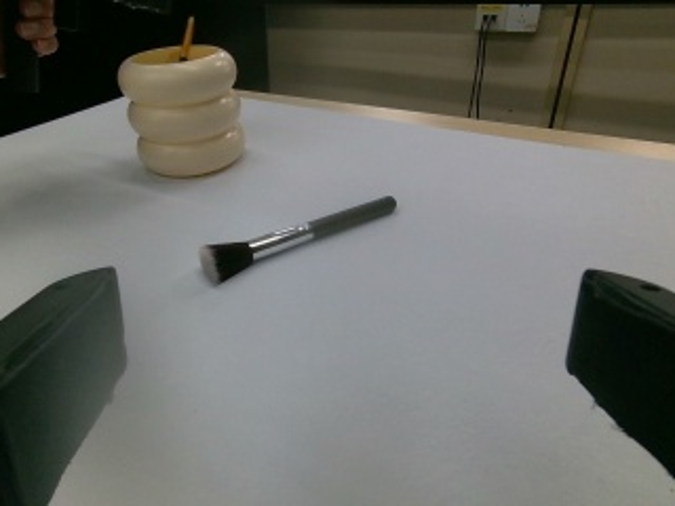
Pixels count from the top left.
Question: Point [467, 95] further away than the cup at [182, 112]? True or false?
Answer: True

Question: I'd like the distance from the camera to point [199, 150]. Answer in a sentence.
Answer: I'd say 39 centimetres.

Question: camera to point [104, 93] distance pls
Tell me briefly.
Answer: Looks like 98 centimetres.

Question: From where the camera stands, is point [600, 169] or the brush at [296, 239] closer? Answer in a sentence.
Answer: Pretty sure it's the brush at [296, 239].

Question: Between point [49, 346] and point [15, 275], what's closest to the camera? Tell me briefly.
Answer: Point [49, 346], by the look of it.

Question: Is point [416, 281] out past 19 centimetres from the camera? True or false?
Answer: True

